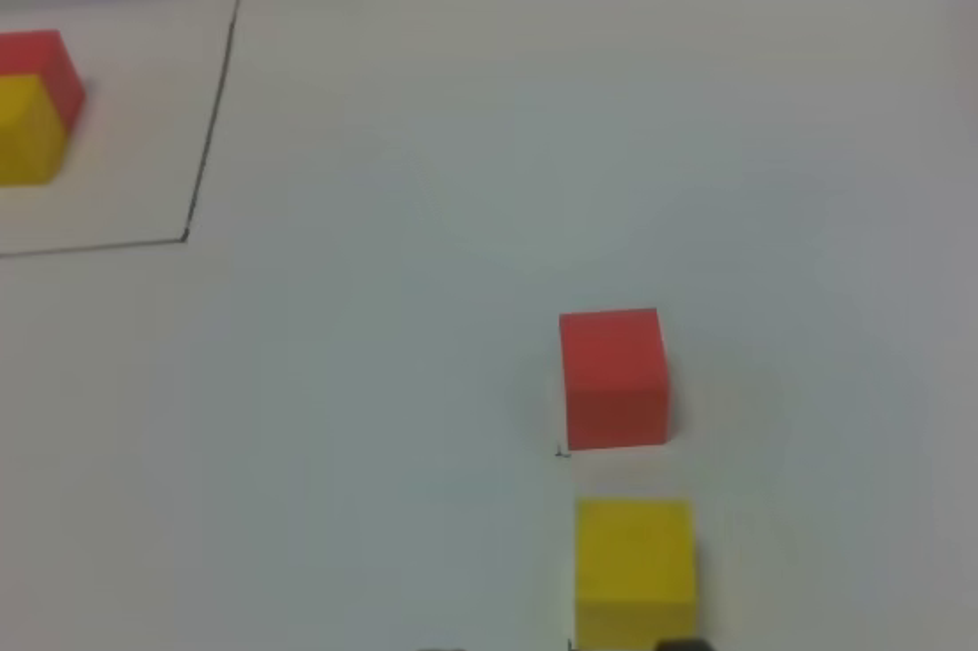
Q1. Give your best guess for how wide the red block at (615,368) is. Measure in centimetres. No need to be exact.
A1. Approximately 4cm.

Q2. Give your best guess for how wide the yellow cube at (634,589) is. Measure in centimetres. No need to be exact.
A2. Approximately 4cm.

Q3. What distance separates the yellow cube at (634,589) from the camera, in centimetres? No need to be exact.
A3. Approximately 36cm.

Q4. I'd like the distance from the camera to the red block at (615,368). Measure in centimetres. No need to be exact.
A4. Approximately 41cm.

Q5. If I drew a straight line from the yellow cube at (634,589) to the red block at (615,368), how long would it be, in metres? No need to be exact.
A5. Approximately 0.10m.

